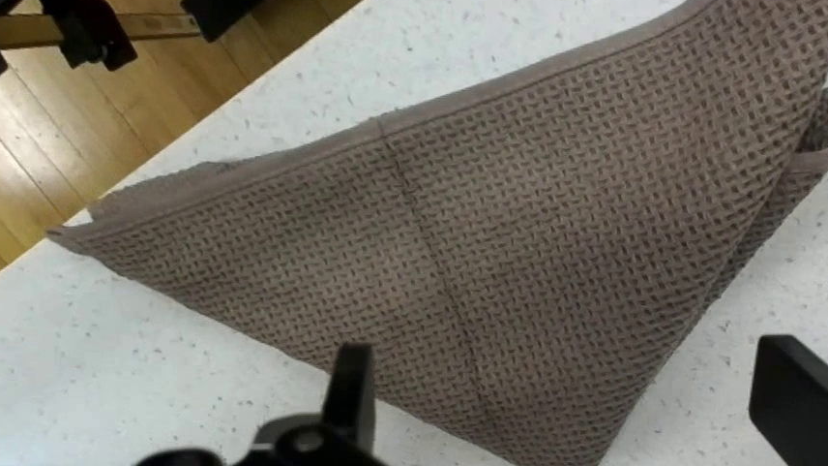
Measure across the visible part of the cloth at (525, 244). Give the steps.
Actual span ≈ 15.6 cm
Edges: (466, 88), (604, 454)
Span in the image = √((604 − 466)² + (454 − 88)²) = 391 px
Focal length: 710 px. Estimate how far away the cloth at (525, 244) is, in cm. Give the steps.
Depth = focal length × actual span ÷ span in the image = 710 × 15.6 ÷ 391 = 28.3 cm
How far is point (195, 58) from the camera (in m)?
1.18
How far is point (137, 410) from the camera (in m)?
0.37
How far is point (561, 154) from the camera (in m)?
0.27
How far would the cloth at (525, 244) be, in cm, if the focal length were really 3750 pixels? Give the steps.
Depth = focal length × actual span ÷ span in the image = 3750 × 15.6 ÷ 391 = 149.6 cm
